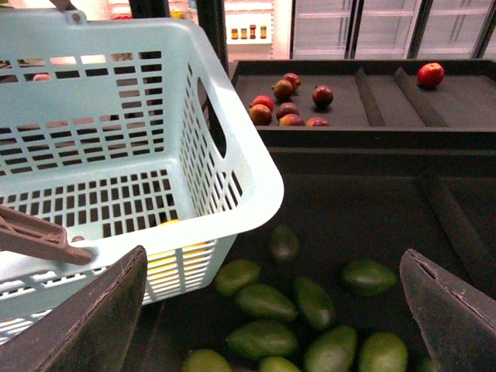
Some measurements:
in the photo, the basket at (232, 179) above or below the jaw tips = above
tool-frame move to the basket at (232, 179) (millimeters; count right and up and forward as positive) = [-21, -50, 147]
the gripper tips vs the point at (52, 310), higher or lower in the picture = higher
